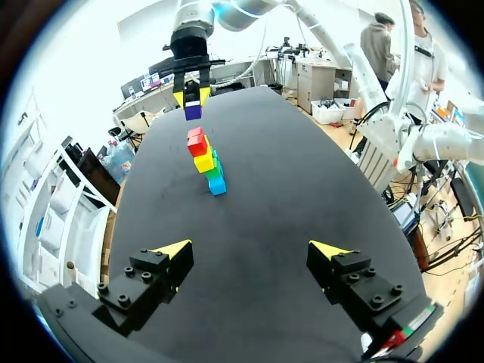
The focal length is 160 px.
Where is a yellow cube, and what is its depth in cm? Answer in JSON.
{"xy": [204, 162], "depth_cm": 29.7}
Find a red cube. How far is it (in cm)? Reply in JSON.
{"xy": [197, 144], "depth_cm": 27.9}
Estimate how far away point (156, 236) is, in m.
0.30
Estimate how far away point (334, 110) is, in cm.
170.0
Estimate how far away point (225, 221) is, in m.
0.30
